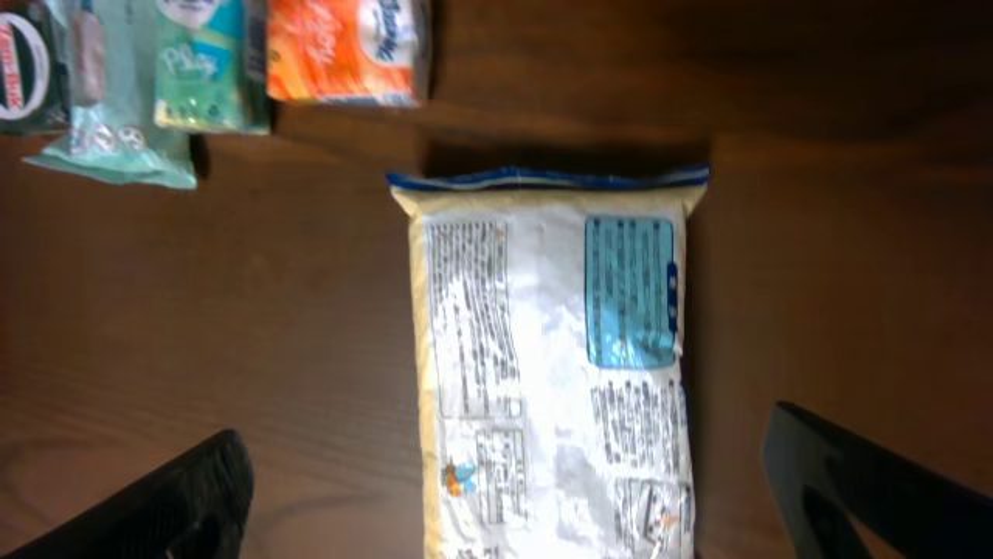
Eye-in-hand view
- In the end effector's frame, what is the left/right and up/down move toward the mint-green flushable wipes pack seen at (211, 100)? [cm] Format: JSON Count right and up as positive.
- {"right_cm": -13.5, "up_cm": 4.9}
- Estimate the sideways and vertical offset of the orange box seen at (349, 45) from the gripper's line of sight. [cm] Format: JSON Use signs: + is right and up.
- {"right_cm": -6.4, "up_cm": 7.2}
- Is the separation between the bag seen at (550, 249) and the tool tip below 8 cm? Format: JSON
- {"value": false}
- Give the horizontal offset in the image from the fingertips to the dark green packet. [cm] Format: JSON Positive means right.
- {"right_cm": -24.7}
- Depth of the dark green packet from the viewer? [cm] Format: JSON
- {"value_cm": 26.8}
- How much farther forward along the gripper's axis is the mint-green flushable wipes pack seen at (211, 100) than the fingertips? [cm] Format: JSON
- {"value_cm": 17.9}
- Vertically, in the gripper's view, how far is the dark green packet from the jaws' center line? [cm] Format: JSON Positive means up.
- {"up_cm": 7.9}
